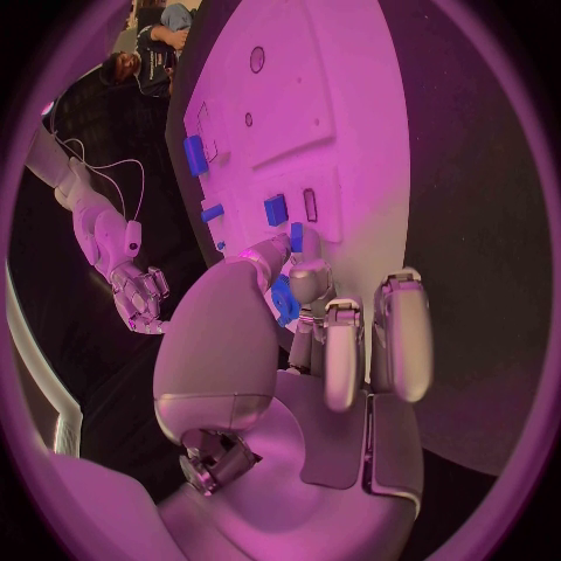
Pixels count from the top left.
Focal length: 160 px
What's the z-distance of pixel x=309, y=177 from the camera, in inches? 4.8 inches
How long would a straight line from pixel x=285, y=295 to pixel x=293, y=171 be, in inches? 5.1 inches
Could you work out the distance between pixel x=309, y=177 and pixel x=408, y=230, in inches? 3.3 inches
Of pixel x=293, y=171 and pixel x=222, y=157, which is a longer way from the camera? pixel x=222, y=157
Where along the depth axis is pixel x=285, y=295, counting from the camera, in inches? 8.5 inches
Relative to the camera, is pixel x=408, y=230 farther off than pixel x=284, y=133? Write 1 for yes and 0 for no. 0
